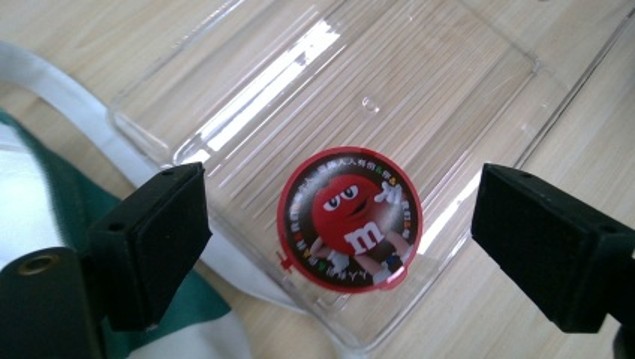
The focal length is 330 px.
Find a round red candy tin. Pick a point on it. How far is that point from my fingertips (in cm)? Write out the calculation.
Where the fingertips would meet: at (346, 185), depth ≈ 11.2 cm
Round red candy tin: at (349, 205), depth ≈ 14.1 cm
Ahead = object depth - fingertip depth = 14.1 - 11.2 = 2.9 cm
Right of the fingertips ≈ 0.4 cm
Down from the fingertips ≈ 0.9 cm
Straight-line distance = sqrt(ahead^2 + right^2 + down^2) = sqrt(2.9^2 + 0.4^2 + 0.9^2) = 3.1 cm
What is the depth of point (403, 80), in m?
0.247
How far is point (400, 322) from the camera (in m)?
0.213
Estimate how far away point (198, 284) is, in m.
0.189
